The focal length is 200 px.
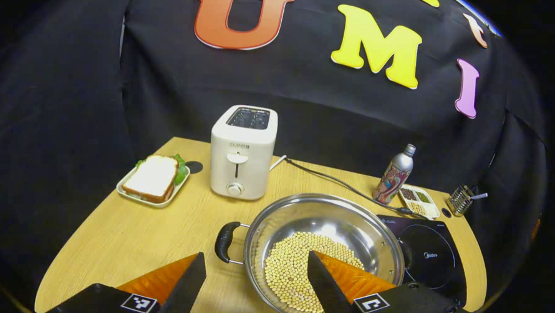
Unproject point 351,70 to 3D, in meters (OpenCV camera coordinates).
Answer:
(0.245, -0.321, 0.569)

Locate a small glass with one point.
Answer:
(461, 198)

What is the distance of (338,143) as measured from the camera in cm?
67.8

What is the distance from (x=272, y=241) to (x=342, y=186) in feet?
0.977

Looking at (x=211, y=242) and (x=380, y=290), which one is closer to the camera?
(x=380, y=290)

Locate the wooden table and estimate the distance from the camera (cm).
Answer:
[131, 244], 23.6 cm

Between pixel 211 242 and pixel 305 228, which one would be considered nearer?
pixel 211 242

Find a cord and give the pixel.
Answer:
(348,187)

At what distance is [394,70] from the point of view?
21.73 inches

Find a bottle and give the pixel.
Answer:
(395, 174)

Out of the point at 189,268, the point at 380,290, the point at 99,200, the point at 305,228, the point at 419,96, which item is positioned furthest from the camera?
the point at 419,96

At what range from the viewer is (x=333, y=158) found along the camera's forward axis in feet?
2.312

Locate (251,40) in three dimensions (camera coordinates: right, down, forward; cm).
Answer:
(-6.8, -40.2, 50.7)

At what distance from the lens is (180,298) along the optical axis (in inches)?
2.91

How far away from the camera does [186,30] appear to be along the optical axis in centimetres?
45.7

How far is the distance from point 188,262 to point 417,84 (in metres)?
0.835

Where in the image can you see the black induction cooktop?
(434, 253)

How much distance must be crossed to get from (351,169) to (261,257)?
1.853 ft

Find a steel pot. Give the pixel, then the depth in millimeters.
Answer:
[362, 235], 323 millimeters

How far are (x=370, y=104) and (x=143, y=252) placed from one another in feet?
2.489

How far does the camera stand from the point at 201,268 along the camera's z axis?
12.2cm

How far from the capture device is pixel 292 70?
0.566 metres

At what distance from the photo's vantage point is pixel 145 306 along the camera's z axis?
4.9 centimetres
